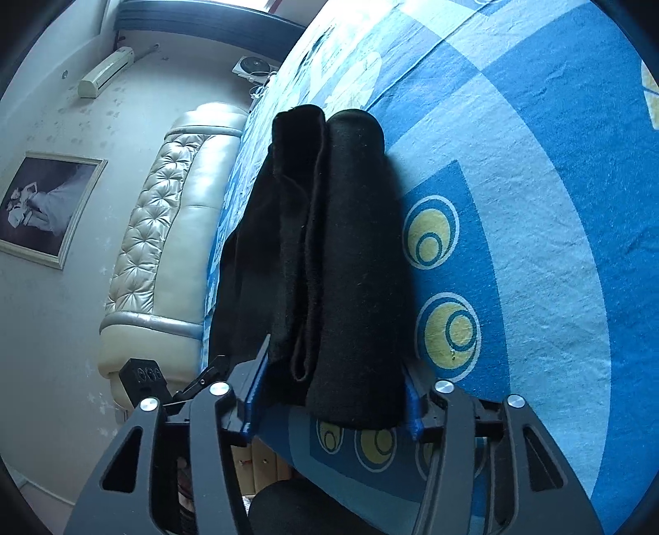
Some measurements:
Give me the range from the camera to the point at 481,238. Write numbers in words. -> Nine centimetres
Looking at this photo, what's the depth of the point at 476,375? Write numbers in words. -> Eight centimetres
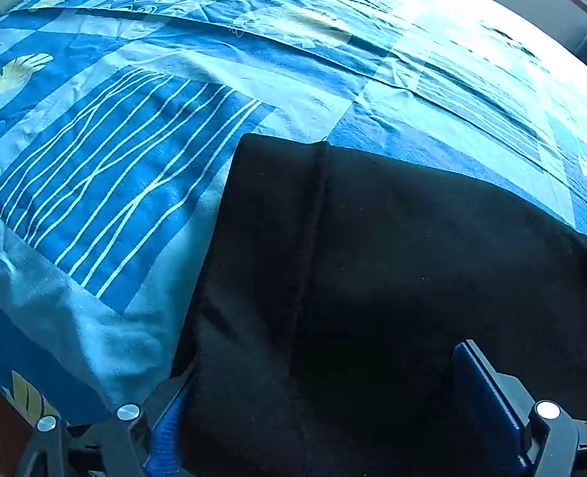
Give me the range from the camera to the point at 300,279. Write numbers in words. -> Twelve centimetres
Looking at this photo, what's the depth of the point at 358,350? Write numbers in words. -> Eleven centimetres
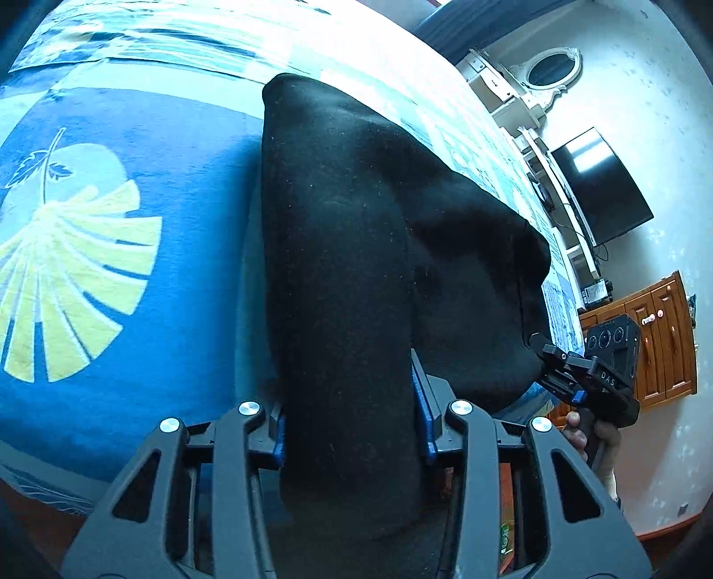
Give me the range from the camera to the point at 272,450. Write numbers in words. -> Six centimetres
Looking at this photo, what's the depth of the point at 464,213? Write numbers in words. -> Eighteen centimetres
